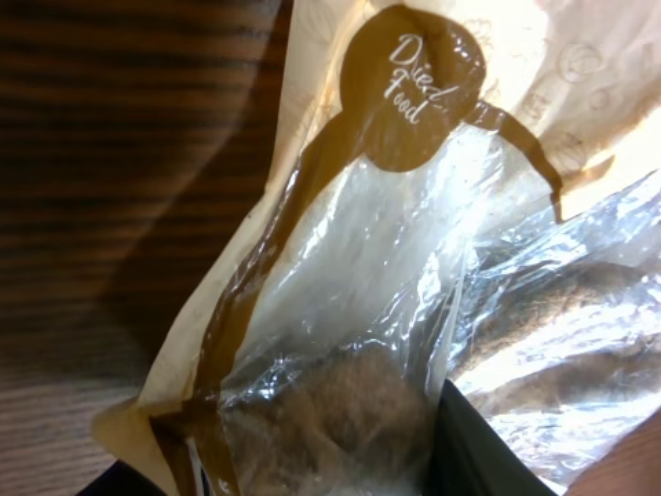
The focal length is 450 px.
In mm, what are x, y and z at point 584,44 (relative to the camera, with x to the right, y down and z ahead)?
(43, -34, 77)

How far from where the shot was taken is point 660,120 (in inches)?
3.71

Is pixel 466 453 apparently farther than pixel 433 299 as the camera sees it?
No

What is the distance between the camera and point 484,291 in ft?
0.346

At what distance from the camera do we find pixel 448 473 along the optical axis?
2.48 inches

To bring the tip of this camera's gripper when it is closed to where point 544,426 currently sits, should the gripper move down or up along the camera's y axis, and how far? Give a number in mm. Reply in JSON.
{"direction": "down", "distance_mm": 23}

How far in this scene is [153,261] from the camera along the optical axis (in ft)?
0.242

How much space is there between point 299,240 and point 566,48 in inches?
2.17

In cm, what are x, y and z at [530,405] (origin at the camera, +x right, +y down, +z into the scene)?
(6.0, 4.8, 13.8)

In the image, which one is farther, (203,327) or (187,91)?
(203,327)

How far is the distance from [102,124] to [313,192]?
3.3cm

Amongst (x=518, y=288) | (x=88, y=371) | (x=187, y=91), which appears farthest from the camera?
(x=518, y=288)

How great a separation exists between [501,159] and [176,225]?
0.196ft

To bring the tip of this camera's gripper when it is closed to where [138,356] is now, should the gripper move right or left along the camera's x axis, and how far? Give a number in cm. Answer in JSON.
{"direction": "left", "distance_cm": 3.0}

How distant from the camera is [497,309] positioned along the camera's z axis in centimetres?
11.1

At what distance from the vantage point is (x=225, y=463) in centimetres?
7.3

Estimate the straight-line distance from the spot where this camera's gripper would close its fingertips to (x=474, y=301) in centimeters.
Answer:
4.7

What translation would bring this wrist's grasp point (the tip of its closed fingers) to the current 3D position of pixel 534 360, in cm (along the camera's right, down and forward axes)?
(6.3, -0.3, 3.2)

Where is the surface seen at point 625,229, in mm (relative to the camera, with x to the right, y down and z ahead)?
(71, -4, 112)

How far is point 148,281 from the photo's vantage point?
7.5 cm

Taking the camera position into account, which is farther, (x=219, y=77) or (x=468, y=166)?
(x=468, y=166)

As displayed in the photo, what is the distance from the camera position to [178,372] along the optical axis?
0.085m

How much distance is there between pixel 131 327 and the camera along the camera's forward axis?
0.079m

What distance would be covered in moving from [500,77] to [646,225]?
6.6cm

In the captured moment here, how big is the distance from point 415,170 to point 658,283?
95 mm

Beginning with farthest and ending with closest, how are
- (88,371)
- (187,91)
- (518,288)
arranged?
(518,288), (88,371), (187,91)

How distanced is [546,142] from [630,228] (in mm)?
43
